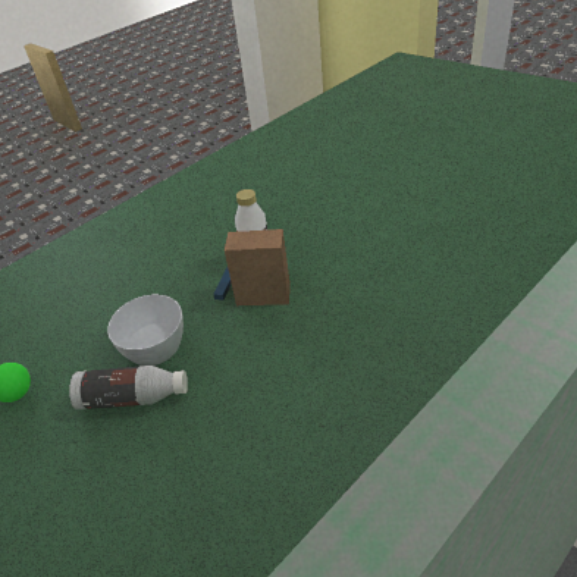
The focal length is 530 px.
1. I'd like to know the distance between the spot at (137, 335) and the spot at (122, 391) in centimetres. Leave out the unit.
14.2
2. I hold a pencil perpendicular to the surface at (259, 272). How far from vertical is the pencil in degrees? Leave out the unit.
90
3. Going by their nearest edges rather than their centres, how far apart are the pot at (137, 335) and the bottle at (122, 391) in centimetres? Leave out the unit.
1.8
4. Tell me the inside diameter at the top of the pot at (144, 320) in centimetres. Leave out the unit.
10.9
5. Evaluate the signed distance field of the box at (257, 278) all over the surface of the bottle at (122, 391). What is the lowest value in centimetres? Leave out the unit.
16.2
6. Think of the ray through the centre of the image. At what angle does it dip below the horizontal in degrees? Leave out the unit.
43
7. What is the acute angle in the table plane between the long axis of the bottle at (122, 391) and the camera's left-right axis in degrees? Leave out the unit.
2
